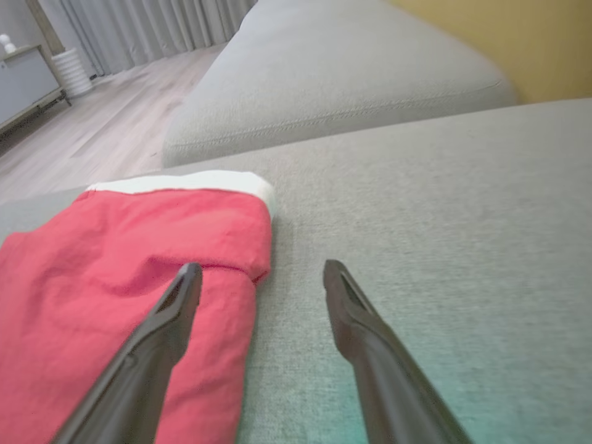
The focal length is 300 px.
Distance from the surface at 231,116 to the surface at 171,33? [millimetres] 3314
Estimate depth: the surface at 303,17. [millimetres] 913
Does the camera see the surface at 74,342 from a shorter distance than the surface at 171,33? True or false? true
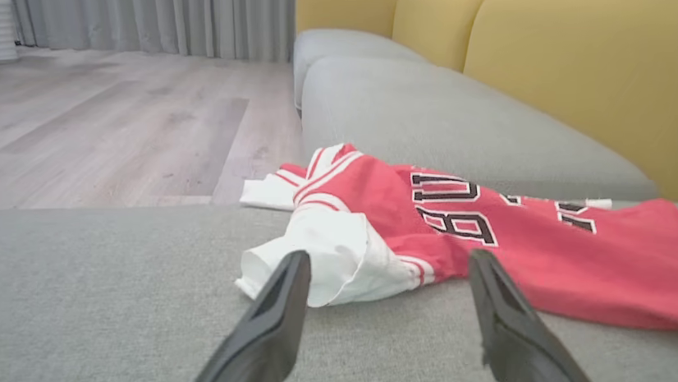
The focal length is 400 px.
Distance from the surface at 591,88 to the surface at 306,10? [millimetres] 2132
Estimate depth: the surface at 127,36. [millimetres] 3316
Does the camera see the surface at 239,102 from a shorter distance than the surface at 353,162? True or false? false
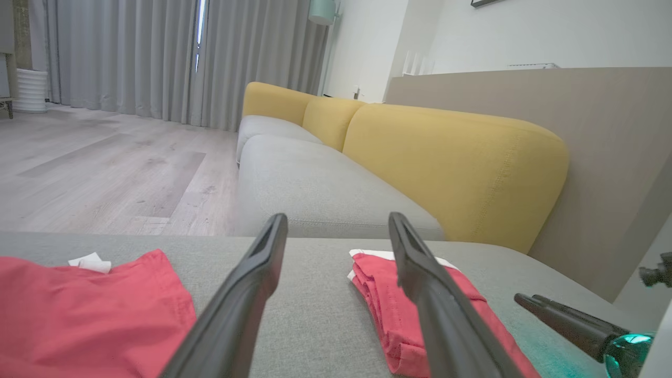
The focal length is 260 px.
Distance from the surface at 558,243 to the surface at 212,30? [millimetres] 3624
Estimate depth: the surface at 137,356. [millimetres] 159
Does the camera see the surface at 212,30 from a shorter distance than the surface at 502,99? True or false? false
